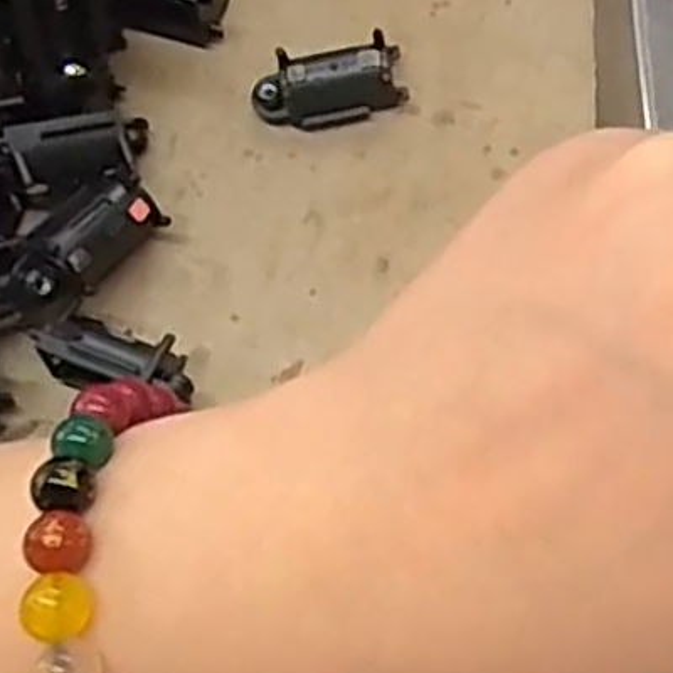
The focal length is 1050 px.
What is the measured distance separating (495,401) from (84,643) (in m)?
0.060

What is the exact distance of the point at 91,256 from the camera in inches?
9.55

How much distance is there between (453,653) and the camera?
0.124m

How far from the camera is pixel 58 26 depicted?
23.9 centimetres

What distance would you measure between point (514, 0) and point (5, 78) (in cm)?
12.3

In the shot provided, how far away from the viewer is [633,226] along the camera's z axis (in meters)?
0.112

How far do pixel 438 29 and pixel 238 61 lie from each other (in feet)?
0.167

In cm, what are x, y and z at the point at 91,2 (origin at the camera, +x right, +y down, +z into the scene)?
(-5.4, -7.5, 23.8)

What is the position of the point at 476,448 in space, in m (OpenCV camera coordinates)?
(0.016, 0.013, 0.122)

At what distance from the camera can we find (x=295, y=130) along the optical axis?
10.25 inches

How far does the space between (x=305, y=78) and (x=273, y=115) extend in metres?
0.015

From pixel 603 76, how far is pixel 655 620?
0.544 feet

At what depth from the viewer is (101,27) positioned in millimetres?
246

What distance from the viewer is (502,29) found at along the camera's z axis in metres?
0.260

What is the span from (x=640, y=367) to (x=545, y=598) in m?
0.028

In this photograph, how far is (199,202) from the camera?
0.260 metres

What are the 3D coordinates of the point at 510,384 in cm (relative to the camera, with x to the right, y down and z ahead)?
(2.0, 0.5, 11.9)

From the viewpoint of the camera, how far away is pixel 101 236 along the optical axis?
0.242 m

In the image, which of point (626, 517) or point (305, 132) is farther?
point (305, 132)
